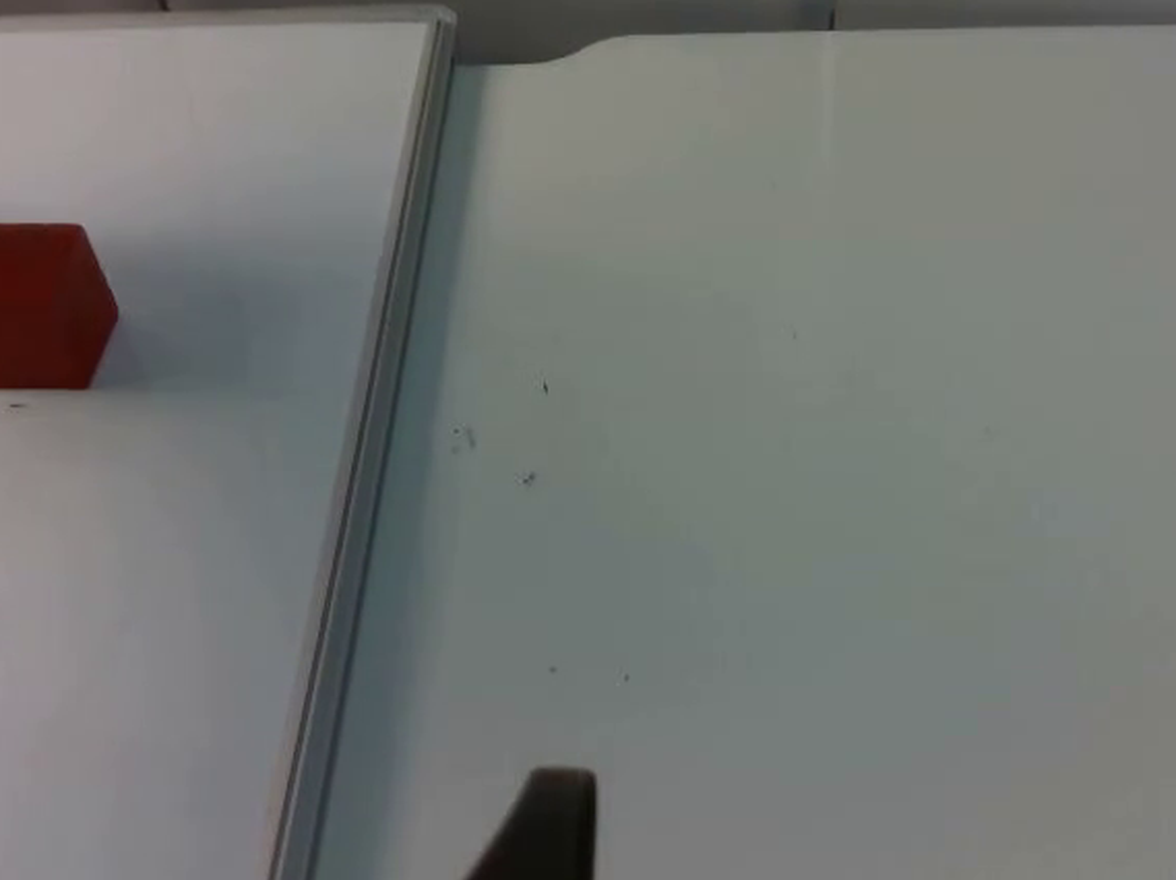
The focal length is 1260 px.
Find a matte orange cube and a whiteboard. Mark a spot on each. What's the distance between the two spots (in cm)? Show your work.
Matte orange cube: pixel (52, 312), depth ≈ 50.6 cm
Whiteboard: pixel (226, 155), depth ≈ 64.8 cm
Gap across the image ≈ 10.6 cm
Depth gap = 64.8 − 50.6 = 14.2 cm
Straight-line distance = √(gap across the image² + depth gap²) = √(10.6² + 14.2²) = 17.7 cm
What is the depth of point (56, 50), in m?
0.718
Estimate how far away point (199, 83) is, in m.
0.691
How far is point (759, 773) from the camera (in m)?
0.426
